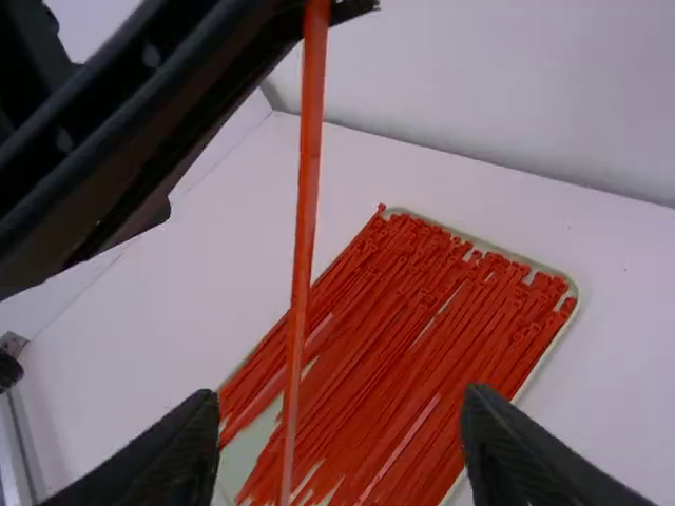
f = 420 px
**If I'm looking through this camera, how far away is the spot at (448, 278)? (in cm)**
45.3

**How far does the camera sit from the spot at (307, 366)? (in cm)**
46.1

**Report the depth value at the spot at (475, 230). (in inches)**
19.0

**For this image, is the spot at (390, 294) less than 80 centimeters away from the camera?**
yes

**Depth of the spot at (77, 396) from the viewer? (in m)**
0.568

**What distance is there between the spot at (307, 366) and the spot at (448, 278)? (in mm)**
183

